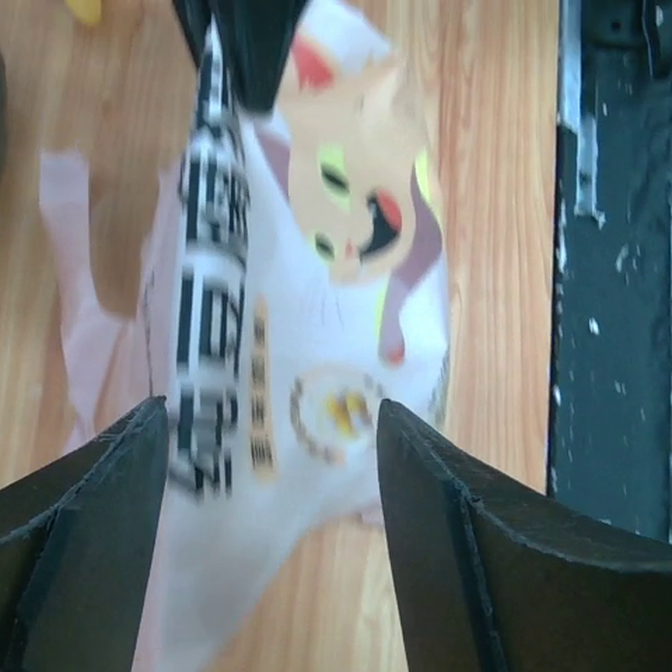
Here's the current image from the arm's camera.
fingertip plane to the bag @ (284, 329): 4 centimeters
